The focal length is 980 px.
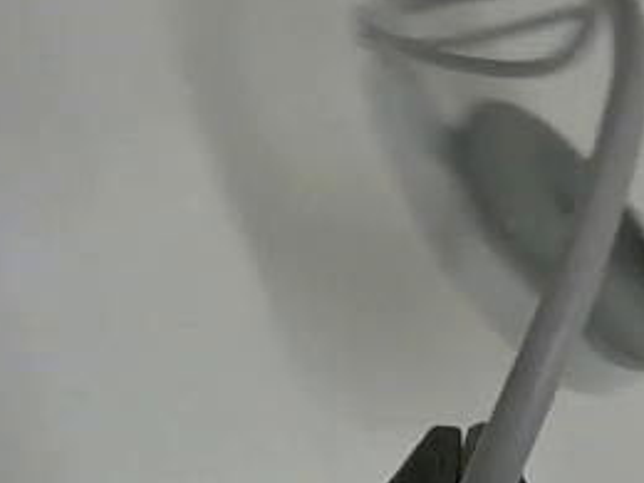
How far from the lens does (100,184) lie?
1.692ft

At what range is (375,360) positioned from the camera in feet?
1.644

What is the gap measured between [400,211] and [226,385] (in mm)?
129

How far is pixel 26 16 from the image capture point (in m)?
0.540

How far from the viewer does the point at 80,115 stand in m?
0.526

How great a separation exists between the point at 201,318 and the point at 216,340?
0.044 feet

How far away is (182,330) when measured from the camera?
496mm

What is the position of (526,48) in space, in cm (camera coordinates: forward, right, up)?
(56.8, 11.9, 11.2)

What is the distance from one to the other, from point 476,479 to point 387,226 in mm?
414

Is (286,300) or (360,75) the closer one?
(286,300)

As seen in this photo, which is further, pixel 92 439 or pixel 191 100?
pixel 191 100

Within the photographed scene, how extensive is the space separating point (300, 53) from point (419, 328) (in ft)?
0.539

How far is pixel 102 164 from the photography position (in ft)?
1.702

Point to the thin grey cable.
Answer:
(558, 315)

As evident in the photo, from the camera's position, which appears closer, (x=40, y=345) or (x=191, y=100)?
(x=40, y=345)

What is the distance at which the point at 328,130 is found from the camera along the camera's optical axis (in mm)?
539

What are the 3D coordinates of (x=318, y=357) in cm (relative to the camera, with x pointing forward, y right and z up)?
(49.9, -0.1, -5.9)

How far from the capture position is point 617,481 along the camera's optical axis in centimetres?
49.4
